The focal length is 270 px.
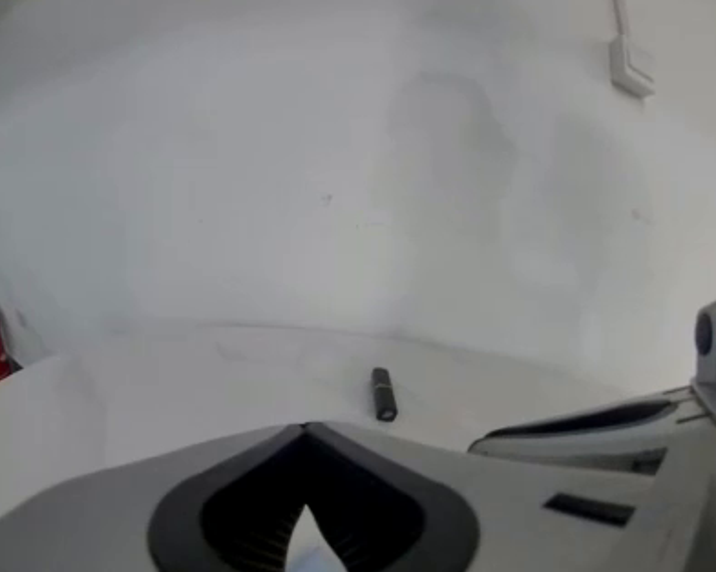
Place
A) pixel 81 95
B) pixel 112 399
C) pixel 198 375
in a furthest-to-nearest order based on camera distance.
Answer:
pixel 81 95 > pixel 198 375 > pixel 112 399

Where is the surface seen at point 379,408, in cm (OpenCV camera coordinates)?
(2.5, 12.7, 27.8)

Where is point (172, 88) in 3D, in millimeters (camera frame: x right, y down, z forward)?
(-328, -386, 378)

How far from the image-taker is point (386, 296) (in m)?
0.466

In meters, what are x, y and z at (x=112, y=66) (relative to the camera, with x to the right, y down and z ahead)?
(-0.499, -0.499, 0.351)

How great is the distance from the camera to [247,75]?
380 millimetres

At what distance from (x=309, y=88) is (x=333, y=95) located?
0.042 m

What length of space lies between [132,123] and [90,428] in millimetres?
567

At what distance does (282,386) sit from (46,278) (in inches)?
31.59

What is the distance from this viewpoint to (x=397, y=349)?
451mm

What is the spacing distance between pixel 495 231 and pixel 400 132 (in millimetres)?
216

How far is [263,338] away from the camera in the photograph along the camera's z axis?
0.393 m

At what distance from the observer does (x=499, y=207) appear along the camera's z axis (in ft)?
1.425

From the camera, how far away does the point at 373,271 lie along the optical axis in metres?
0.458

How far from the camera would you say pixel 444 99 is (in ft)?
1.294

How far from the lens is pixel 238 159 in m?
0.414

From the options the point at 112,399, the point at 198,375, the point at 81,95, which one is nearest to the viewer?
the point at 112,399

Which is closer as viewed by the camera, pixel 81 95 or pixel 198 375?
pixel 198 375

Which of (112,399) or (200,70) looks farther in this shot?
(200,70)

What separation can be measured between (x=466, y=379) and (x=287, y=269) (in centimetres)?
33.2

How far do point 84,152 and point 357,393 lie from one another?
754 mm

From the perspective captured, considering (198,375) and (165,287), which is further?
(165,287)

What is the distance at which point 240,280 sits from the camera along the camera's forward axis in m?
0.457
